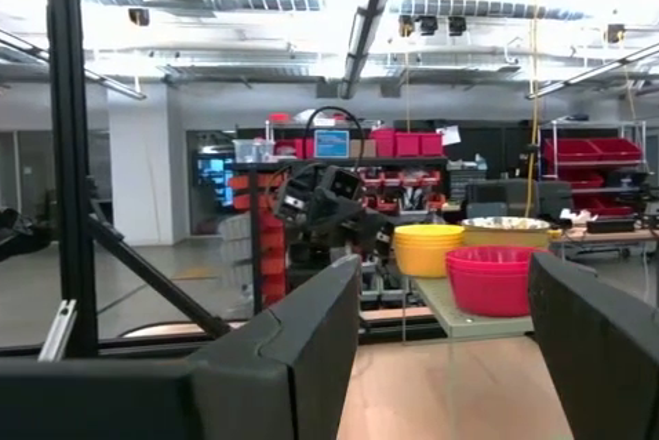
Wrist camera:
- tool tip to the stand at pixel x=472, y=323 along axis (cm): 28.0
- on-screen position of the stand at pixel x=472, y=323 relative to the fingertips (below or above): below
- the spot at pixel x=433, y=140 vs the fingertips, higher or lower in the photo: higher
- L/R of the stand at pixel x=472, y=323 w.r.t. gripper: right
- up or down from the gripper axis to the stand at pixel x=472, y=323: down
